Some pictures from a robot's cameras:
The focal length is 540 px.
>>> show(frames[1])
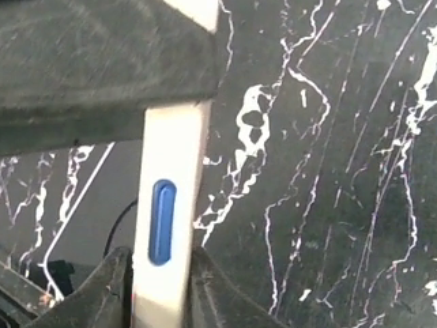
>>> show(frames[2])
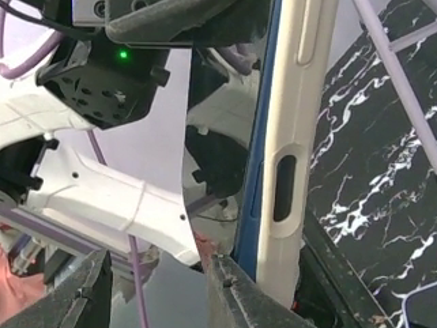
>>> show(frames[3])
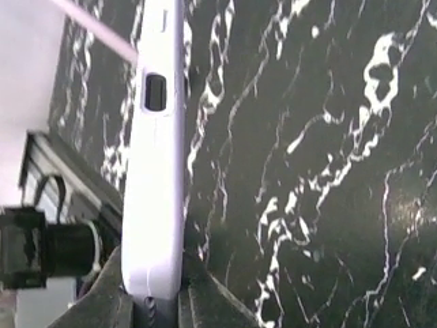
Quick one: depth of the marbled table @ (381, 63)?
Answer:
312 mm
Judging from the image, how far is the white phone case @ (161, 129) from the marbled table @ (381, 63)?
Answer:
228 mm
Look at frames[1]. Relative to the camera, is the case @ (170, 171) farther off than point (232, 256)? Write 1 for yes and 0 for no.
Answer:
0
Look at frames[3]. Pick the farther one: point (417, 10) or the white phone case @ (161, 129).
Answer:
Point (417, 10)
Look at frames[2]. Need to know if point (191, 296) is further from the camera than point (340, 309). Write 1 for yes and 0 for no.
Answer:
1
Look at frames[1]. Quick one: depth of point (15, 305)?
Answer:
469 mm
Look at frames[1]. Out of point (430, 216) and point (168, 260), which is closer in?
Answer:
Point (168, 260)
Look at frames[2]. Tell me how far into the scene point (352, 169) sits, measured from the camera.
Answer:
677 mm
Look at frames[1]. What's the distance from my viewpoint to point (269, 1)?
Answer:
343 mm
